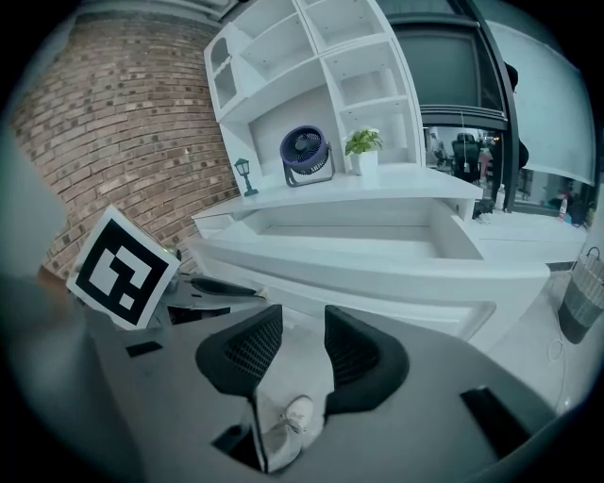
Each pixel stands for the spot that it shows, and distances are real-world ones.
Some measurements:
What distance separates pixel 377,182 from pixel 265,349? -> about 31.9 cm
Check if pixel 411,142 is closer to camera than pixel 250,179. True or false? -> true
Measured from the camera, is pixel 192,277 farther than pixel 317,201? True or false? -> false
